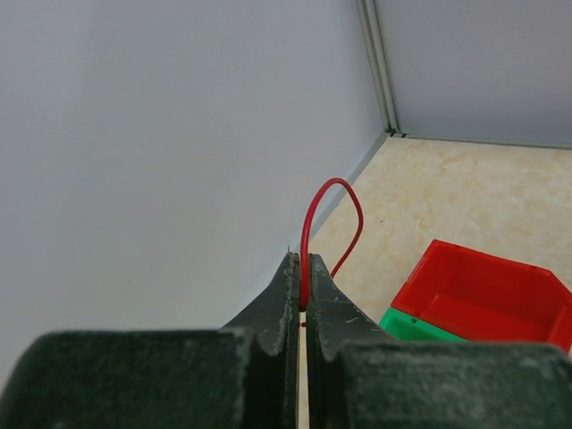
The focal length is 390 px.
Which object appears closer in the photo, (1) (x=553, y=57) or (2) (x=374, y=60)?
(1) (x=553, y=57)

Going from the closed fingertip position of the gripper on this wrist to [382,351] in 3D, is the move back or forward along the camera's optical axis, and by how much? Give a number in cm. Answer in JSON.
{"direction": "back", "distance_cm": 11.7}

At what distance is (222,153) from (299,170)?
182 millimetres

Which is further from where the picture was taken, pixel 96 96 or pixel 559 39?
pixel 559 39

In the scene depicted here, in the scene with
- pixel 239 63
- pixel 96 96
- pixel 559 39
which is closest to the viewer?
pixel 96 96

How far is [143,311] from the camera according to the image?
1.685 feet

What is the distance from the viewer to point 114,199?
0.459 metres

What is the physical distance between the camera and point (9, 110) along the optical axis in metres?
0.369

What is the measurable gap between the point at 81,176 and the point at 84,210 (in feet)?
0.124

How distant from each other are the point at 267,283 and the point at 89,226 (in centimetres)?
32.5

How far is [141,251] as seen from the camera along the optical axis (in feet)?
1.627

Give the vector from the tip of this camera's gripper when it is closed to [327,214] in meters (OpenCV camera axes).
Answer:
(0.074, -0.020, 0.598)

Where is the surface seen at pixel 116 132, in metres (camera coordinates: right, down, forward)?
(-0.192, -0.093, 0.445)

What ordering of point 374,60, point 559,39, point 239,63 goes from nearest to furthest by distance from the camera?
point 239,63 → point 559,39 → point 374,60

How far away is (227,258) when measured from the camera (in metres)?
0.609

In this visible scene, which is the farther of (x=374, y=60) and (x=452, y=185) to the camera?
(x=374, y=60)

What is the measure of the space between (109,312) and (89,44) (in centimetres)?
30.6

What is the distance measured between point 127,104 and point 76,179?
10.2 centimetres

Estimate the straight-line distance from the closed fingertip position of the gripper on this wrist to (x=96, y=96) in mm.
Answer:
375

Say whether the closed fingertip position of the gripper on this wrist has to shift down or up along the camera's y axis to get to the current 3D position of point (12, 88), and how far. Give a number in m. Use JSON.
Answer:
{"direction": "up", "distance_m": 0.136}

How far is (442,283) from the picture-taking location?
1.723ft

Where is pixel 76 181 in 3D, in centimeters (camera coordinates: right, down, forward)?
(-22.5, -3.5, 42.4)

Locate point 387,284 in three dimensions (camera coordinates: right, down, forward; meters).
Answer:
(0.154, 0.106, 0.579)

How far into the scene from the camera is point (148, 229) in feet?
1.636

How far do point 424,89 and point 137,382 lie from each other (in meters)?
0.883

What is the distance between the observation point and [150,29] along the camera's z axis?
1.483 ft

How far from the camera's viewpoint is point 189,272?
1.832ft
